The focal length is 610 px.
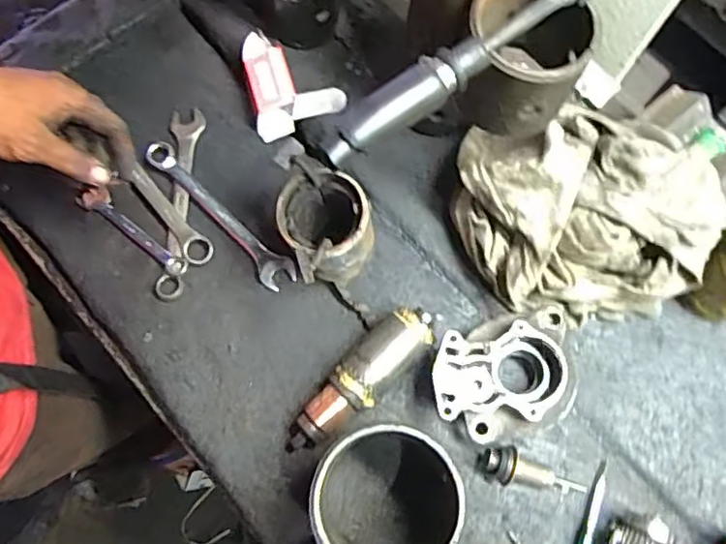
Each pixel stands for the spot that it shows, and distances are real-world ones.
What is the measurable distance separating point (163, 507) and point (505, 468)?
103.6cm

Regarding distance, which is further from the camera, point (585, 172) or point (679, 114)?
point (679, 114)

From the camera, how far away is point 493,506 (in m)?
0.55

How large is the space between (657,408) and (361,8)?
1.691 feet

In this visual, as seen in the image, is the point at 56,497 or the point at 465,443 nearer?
the point at 465,443

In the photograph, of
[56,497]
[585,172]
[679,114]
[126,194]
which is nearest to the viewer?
[585,172]

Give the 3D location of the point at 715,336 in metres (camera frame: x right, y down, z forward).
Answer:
(0.340, 0.062, 0.590)

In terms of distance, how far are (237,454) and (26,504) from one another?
1050 millimetres

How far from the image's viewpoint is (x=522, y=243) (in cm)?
53.0

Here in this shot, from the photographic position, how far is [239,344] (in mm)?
591

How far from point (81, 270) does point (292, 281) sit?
21.0 centimetres

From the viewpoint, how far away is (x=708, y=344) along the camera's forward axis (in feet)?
1.93

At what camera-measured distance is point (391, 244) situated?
61.5cm

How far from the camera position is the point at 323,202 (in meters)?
0.56

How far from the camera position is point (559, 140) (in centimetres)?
50.2

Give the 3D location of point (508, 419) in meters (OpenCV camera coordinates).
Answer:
(0.127, 0.129, 0.533)

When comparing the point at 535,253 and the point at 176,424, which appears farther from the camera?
the point at 176,424

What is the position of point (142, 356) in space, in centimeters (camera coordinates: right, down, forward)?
(-21.0, 8.1, 58.2)

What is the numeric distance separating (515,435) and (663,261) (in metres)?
0.19

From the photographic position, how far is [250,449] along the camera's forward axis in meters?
0.56

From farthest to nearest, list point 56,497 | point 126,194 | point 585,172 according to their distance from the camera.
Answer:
1. point 56,497
2. point 126,194
3. point 585,172

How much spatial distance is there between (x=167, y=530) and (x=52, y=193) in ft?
3.14

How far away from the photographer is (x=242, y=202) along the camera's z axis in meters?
0.64
